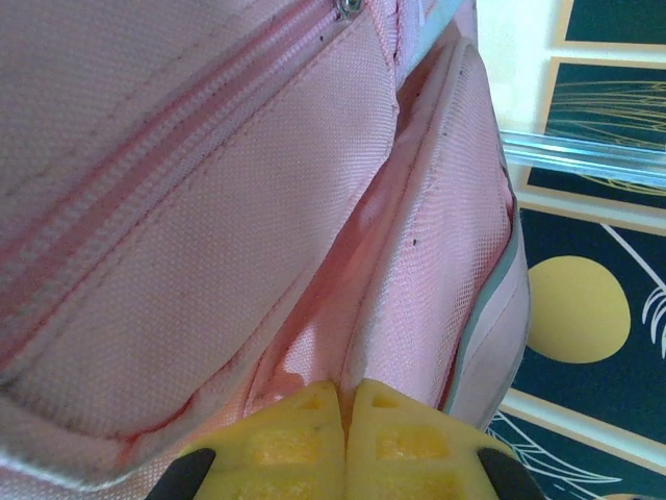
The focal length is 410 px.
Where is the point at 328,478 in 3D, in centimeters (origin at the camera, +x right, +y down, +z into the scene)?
(0.0, 3.4, 6.2)

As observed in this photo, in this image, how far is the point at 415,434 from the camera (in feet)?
0.234

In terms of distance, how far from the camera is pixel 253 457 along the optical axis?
0.068 metres

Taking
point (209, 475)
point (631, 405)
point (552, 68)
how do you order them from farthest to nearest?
1. point (631, 405)
2. point (552, 68)
3. point (209, 475)

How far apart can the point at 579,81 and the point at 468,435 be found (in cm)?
61.2

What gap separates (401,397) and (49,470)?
0.202 ft

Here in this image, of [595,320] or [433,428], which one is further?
[595,320]

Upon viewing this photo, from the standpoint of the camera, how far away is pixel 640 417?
2.068 ft

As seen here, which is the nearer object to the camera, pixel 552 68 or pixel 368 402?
pixel 368 402

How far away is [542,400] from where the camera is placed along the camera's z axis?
0.679m

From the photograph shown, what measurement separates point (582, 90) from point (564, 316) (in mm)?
357

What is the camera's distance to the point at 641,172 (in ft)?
2.171

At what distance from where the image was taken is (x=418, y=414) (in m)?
0.075

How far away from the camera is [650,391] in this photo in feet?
2.067

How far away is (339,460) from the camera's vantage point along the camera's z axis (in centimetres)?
6.5

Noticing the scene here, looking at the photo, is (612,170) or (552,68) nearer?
(552,68)

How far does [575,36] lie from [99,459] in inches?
22.58

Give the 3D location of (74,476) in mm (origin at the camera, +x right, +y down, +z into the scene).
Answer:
(-43, 38, 69)

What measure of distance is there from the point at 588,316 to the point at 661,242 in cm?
16.1

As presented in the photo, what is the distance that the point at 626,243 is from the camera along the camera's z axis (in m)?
0.669

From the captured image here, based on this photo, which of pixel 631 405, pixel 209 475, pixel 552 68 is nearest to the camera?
pixel 209 475

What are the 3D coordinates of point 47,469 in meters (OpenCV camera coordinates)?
(-0.046, 0.035, 0.065)

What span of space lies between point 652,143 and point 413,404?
74.4cm
